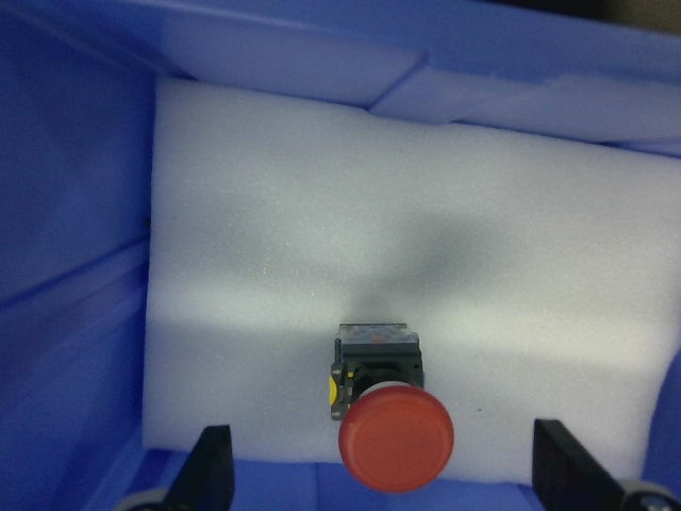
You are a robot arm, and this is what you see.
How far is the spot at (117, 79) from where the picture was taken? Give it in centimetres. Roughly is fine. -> ~18 centimetres.
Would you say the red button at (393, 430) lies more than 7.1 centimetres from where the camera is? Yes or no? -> Yes.
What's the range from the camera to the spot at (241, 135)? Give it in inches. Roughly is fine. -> ~8 inches.
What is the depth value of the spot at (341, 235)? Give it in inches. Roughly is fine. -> ~9 inches.
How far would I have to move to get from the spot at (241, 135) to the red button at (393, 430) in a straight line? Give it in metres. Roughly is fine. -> ~0.13 metres.
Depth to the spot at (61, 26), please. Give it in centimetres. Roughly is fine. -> ~13 centimetres.
